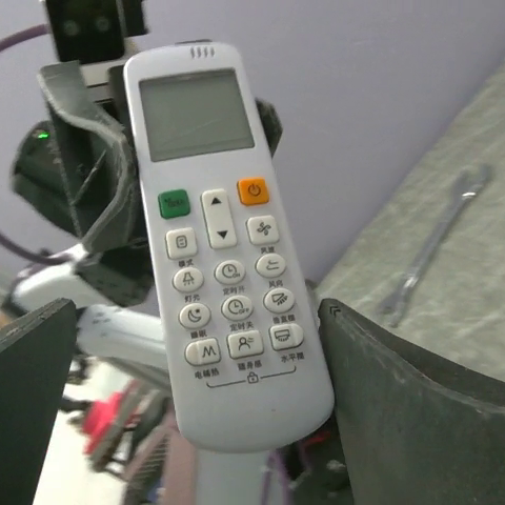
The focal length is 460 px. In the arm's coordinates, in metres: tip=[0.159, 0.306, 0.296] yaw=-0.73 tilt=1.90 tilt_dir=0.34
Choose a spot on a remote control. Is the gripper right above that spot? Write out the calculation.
Remote control: at (245, 358)
Where the gripper would land: right of the picture
Error right in the picture: about 0.006 m (as if seen from straight overhead; perspective puts the point's pixel left of the landing spot)
Error up in the picture: about -0.029 m
Picture right, in the arm's axes = (cos(yaw), sin(yaw)) = (cos(-0.73), sin(-0.73)) = (0.745, -0.667)
Picture up, in the arm's axes = (-sin(yaw), cos(yaw)) = (0.667, 0.745)
Move = error right * picture right + error up * picture up = 0.006 * (0.745, -0.667) + (-0.029) * (0.667, 0.745) = (-0.015, -0.026) m
New position = tip + move = (0.159, 0.306) + (-0.015, -0.026) = (0.144, 0.280) m
Distance to move = sqrt((-0.015)^2 + (-0.026)^2) = 0.030 m
Lined up (within 0.02 m)? 0.030 >= 0.02, so no
